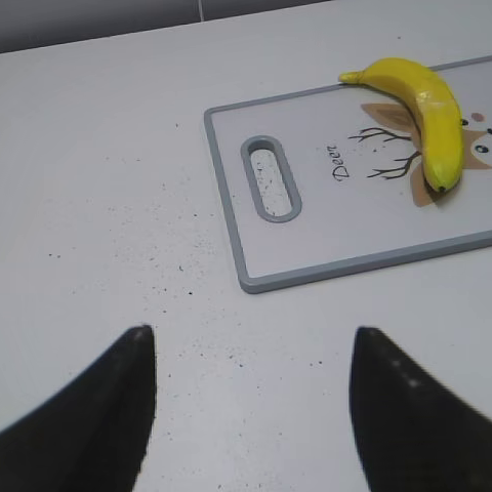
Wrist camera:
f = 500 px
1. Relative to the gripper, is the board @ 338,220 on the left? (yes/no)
no
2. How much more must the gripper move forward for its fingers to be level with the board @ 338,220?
approx. 29.0 cm
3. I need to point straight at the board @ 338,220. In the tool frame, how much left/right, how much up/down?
right by 7.4 cm, then down by 6.4 cm
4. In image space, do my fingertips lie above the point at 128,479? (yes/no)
yes
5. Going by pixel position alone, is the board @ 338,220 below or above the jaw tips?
above
